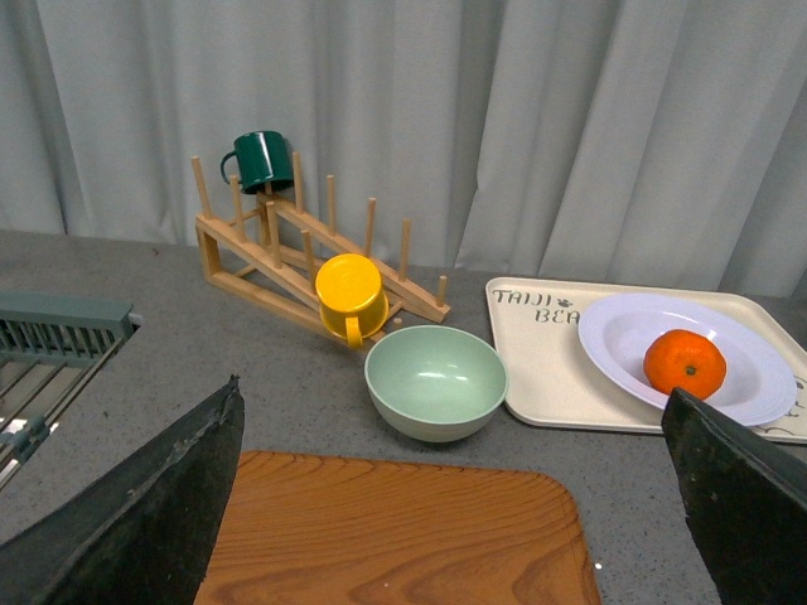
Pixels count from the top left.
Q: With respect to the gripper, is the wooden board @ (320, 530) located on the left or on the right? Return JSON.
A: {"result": "left"}
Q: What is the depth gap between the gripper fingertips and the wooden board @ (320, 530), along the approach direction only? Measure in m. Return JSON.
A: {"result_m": 0.169}
